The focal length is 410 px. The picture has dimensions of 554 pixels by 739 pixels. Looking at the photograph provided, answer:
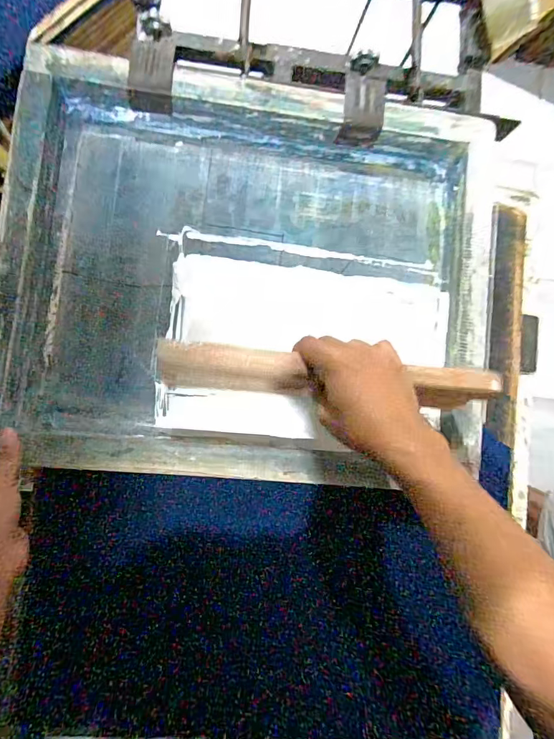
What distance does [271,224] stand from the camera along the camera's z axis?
536mm

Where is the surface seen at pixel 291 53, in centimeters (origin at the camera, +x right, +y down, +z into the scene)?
(1.4, -44.4, 61.4)

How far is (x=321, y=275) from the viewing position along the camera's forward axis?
1.790 feet

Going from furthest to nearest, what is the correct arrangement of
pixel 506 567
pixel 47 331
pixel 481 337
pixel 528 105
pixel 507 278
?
pixel 528 105 > pixel 507 278 > pixel 481 337 > pixel 47 331 > pixel 506 567

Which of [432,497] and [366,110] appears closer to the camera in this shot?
[432,497]

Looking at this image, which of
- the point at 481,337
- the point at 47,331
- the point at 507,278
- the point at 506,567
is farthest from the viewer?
the point at 507,278

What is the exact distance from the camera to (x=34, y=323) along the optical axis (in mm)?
456

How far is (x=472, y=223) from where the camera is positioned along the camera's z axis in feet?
1.804

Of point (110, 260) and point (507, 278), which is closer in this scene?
point (110, 260)

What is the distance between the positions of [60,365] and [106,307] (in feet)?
0.288

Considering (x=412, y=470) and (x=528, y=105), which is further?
(x=528, y=105)

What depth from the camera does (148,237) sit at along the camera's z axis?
50.6 centimetres

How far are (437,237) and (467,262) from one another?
65 millimetres

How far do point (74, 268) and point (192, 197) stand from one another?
0.171 m

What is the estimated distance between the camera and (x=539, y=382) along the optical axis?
1.774 metres

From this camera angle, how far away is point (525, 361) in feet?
1.965

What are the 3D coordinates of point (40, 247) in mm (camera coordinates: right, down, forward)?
(-279, -143, 466)

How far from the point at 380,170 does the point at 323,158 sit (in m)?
0.078

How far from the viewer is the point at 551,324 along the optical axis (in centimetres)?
176.6

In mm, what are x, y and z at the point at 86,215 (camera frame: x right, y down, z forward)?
(-235, -187, 493)

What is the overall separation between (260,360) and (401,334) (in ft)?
0.761

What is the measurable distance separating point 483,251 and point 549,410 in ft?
4.818

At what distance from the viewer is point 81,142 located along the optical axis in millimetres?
501
